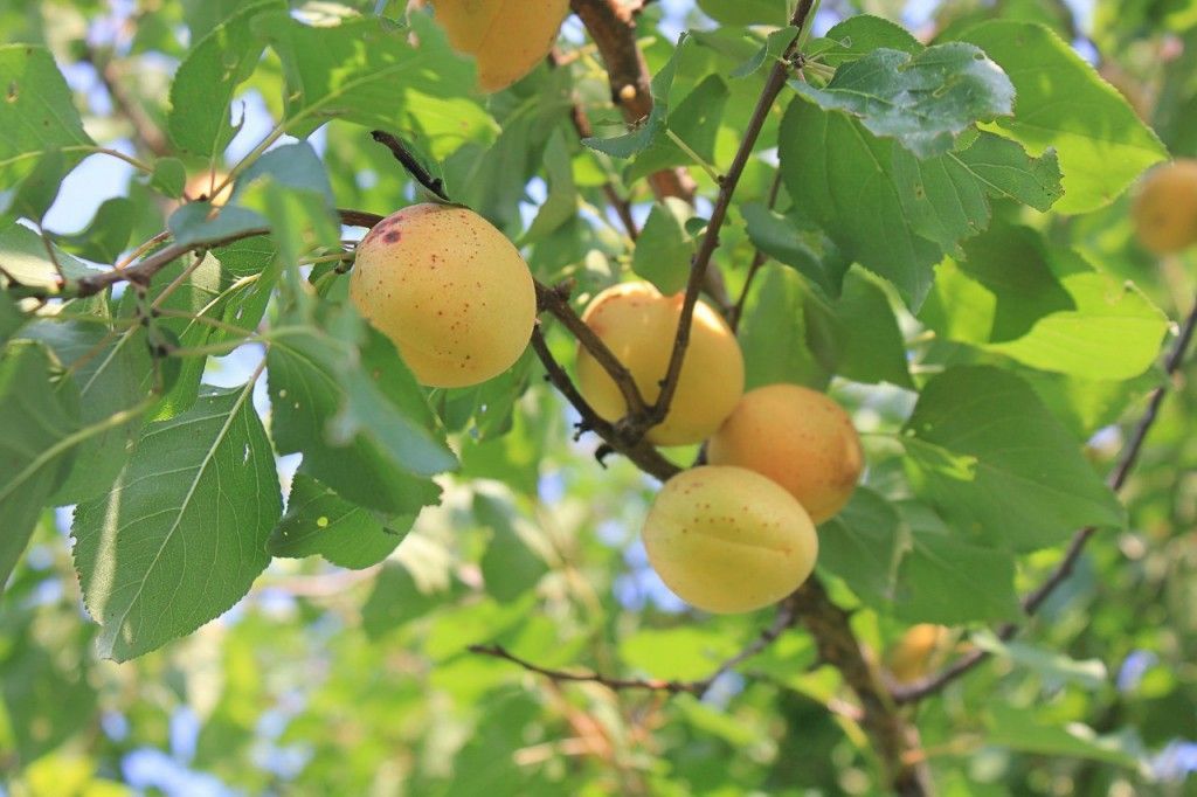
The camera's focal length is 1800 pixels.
true length of the green leaf at pixel 180,527 ... 68 millimetres
the brown branch at pixel 659,684 aperture needed ... 5 millimetres
the apricot at pixel 445,292 real width ... 39 millimetres
the brown branch at pixel 659,684–the apricot cluster at pixel 745,450 distance ... 79 millimetres
the apricot cluster width estimate ... 56 millimetres
